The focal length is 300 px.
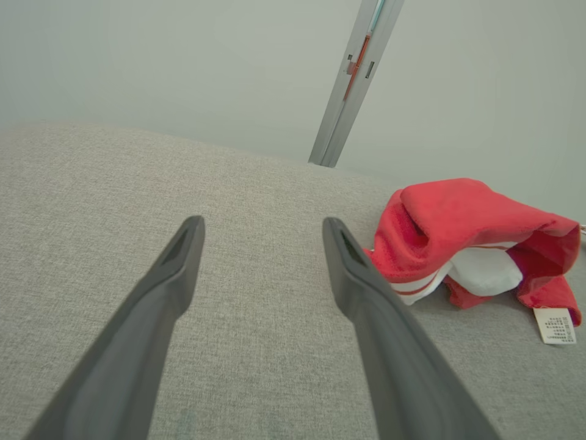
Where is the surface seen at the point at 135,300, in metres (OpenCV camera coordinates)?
(-0.038, 0.019, 0.067)

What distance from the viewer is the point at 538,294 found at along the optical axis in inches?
11.74

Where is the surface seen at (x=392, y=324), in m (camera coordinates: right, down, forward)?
(0.023, 0.024, 0.072)

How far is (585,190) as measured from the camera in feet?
2.988

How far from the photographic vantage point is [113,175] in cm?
29.0

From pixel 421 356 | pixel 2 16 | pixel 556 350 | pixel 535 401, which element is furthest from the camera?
pixel 2 16

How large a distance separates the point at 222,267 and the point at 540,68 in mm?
853

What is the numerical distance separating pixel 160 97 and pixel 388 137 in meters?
0.563

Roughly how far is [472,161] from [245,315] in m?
0.823

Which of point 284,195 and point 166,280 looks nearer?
point 166,280

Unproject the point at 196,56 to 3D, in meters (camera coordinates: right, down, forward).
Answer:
(-0.209, -0.357, 0.610)

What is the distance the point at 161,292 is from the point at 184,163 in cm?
30.7

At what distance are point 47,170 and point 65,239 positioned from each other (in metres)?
0.114

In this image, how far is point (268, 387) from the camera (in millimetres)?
181

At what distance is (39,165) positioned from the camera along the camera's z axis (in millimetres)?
275

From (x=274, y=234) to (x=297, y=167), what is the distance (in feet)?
0.586

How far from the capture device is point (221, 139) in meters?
0.723

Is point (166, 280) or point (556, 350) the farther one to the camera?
point (556, 350)

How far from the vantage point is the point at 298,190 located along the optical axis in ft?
1.206

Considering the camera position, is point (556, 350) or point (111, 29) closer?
point (556, 350)

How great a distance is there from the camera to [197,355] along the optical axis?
0.180 meters

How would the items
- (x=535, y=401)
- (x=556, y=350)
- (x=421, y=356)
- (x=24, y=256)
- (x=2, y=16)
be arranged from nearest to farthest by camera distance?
(x=421, y=356), (x=24, y=256), (x=535, y=401), (x=556, y=350), (x=2, y=16)

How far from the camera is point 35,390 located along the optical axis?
13.9 centimetres
